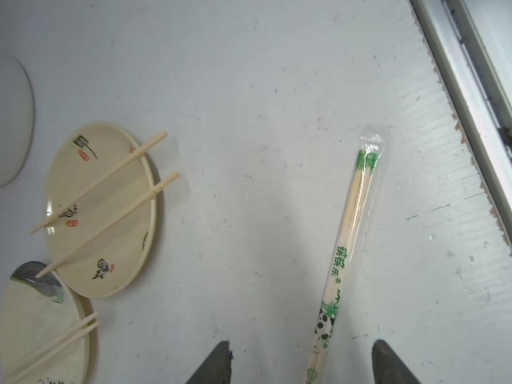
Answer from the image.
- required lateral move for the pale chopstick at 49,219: Left.
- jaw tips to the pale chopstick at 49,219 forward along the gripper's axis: 148 millimetres.
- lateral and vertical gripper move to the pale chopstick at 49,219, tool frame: Left 248 millimetres / down 23 millimetres.
